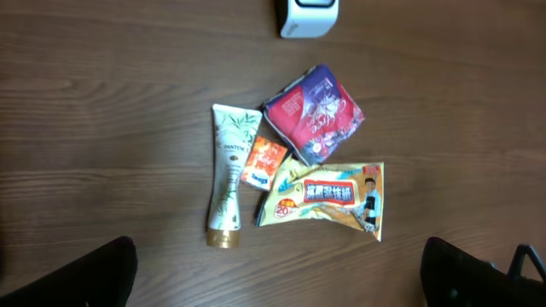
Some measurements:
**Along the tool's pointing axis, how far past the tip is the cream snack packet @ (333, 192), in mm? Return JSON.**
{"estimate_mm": 316}

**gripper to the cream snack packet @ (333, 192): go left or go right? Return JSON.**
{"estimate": "right"}

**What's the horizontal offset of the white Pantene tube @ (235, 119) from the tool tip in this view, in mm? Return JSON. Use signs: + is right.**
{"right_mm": -59}

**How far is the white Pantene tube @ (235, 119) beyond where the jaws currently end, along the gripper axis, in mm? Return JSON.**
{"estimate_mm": 336}

